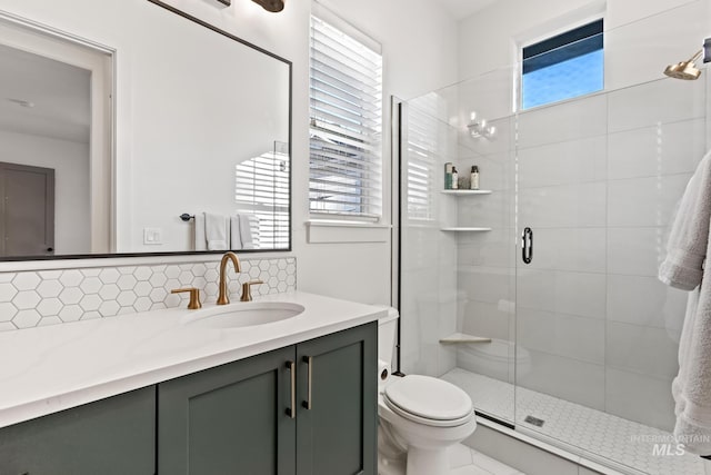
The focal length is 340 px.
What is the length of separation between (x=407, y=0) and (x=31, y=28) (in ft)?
6.97

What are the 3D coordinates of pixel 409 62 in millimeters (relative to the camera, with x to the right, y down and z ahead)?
(376, -1219, 2371)

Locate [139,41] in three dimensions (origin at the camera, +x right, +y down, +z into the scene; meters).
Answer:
(-0.75, -0.68, 1.19)

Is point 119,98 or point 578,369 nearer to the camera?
point 119,98

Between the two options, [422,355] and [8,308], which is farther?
[422,355]

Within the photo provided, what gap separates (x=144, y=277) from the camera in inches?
46.5

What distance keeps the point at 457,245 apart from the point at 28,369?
2.37m

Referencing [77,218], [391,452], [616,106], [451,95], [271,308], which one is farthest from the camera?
[451,95]

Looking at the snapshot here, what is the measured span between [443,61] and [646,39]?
1254 mm

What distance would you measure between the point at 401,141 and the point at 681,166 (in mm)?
1512

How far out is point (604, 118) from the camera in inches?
79.7

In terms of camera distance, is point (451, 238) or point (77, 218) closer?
point (77, 218)

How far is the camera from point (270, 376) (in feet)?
2.97

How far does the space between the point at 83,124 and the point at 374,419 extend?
139 cm

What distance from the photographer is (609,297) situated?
6.63 ft

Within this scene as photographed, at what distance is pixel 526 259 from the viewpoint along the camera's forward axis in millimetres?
2258

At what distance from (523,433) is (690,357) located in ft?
3.98

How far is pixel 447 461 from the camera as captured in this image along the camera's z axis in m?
1.50

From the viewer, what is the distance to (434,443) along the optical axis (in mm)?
1393

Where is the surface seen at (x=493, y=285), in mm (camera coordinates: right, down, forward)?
(978, 338, 2400)

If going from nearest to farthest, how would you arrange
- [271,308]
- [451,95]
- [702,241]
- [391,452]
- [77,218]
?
[702,241] → [77,218] → [271,308] → [391,452] → [451,95]

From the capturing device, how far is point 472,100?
2.38 metres

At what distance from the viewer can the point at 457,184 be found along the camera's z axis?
2.52 m
